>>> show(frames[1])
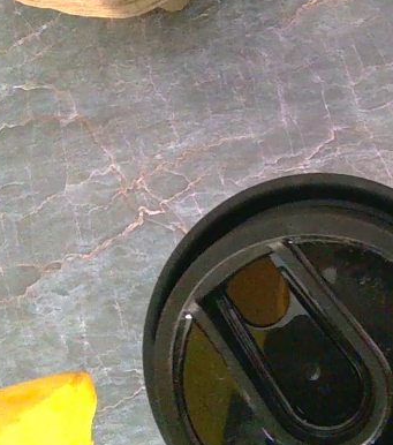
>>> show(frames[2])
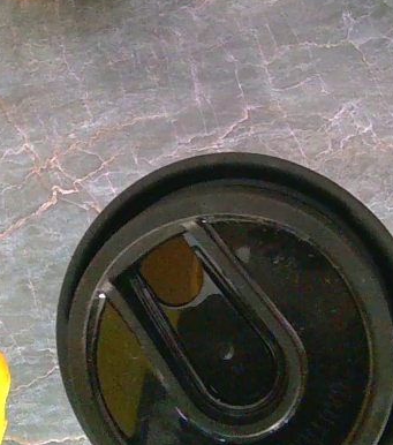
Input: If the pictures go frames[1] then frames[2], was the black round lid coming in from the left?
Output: no
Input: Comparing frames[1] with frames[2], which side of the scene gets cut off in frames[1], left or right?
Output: right
